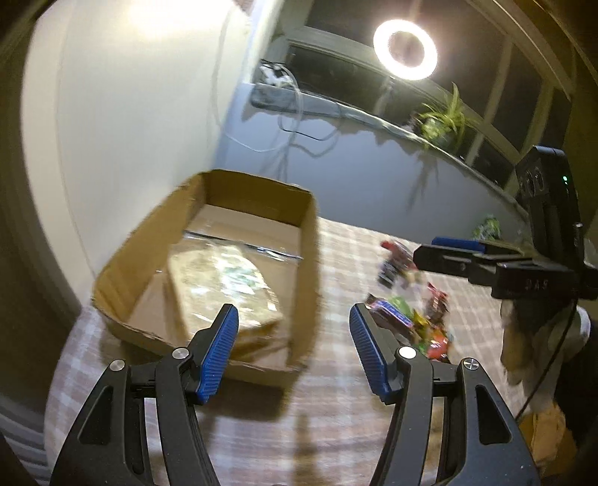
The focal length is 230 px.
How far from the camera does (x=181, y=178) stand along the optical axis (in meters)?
0.41

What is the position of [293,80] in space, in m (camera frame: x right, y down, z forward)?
(-0.008, -0.548, 0.611)

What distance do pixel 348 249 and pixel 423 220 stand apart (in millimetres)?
687

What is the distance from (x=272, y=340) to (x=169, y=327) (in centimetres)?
9.6

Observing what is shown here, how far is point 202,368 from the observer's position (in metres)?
0.07

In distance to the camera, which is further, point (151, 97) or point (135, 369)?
point (151, 97)

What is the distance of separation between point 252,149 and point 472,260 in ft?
2.36

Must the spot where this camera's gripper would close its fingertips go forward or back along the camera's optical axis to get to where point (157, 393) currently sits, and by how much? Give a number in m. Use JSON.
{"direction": "back", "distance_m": 0.080}

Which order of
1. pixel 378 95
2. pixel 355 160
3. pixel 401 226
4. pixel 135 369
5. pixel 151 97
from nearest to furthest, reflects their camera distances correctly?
pixel 135 369, pixel 151 97, pixel 355 160, pixel 401 226, pixel 378 95

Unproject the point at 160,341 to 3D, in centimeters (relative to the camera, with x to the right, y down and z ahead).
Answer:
(-7.9, 5.4, 10.9)

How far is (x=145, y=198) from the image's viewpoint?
28.3 cm

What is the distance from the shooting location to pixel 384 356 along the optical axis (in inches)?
2.86

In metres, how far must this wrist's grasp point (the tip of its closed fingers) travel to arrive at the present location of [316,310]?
0.04

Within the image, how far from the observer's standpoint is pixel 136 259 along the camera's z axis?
177mm

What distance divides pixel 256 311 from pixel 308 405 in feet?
0.30

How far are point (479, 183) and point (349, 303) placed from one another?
36.67 inches

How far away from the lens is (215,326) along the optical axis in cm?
9.1

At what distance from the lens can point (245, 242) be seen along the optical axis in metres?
0.29

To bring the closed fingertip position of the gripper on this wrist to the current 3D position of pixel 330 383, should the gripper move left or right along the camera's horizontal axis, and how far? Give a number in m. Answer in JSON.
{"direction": "right", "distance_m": 0.032}

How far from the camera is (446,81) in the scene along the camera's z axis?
1046 millimetres

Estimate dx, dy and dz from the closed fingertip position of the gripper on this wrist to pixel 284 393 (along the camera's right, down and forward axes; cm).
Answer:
(-0.8, 8.6, 3.3)

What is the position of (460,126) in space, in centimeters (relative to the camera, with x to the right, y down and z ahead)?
(62.7, -46.4, 61.5)

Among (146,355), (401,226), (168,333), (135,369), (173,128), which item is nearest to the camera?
(135,369)

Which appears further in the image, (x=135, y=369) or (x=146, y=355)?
(x=146, y=355)

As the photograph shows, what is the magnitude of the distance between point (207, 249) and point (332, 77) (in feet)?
4.84

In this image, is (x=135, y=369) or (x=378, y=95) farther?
(x=378, y=95)

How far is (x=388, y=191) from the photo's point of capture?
0.78 meters
